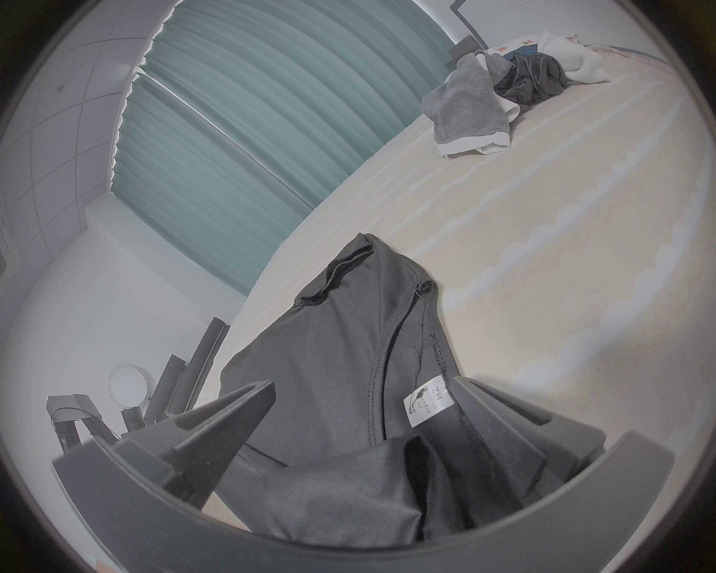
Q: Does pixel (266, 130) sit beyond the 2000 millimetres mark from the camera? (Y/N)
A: N
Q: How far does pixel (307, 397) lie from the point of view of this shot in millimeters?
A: 183 millimetres
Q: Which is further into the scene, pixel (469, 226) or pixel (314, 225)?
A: pixel (314, 225)
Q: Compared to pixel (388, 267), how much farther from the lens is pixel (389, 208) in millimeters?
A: 122 millimetres
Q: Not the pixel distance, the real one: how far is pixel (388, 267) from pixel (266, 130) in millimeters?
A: 1594 millimetres
